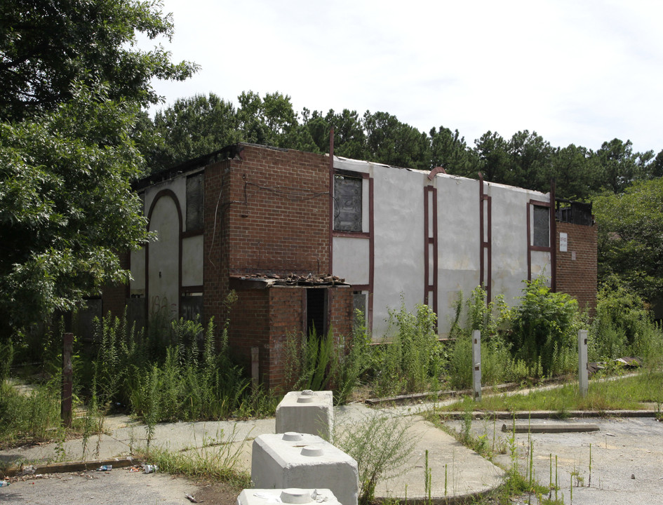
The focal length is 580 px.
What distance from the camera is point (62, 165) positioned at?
25.3 ft

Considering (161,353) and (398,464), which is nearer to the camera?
(398,464)

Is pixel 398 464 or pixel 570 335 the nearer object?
pixel 398 464

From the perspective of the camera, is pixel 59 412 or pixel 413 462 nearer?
pixel 413 462

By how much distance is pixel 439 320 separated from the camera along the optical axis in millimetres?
14547

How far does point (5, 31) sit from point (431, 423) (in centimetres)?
925

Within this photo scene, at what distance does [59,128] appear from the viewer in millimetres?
8297

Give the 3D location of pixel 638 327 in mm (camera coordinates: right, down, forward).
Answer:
(9164, 2249, 17328)

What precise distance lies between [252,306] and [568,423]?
5.60 metres

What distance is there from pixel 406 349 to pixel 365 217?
10.4ft

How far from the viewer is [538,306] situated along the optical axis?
14.4 metres

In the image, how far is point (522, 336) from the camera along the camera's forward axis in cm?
1451

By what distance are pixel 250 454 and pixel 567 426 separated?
16.0ft

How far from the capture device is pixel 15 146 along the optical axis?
7406 millimetres

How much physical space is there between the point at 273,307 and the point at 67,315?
315 inches

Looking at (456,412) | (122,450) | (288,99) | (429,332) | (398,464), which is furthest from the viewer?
(288,99)

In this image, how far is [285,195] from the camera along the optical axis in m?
11.8

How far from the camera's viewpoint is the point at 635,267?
21.8 m

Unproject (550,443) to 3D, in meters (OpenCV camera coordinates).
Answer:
(3.01, 2.63, 7.98)

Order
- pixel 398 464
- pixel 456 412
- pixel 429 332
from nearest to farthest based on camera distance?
pixel 398 464, pixel 456 412, pixel 429 332

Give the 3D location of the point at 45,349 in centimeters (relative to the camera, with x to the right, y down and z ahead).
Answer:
(-473, 161, 962)

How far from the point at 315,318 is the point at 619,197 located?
74.4ft

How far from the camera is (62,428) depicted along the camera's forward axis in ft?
25.0
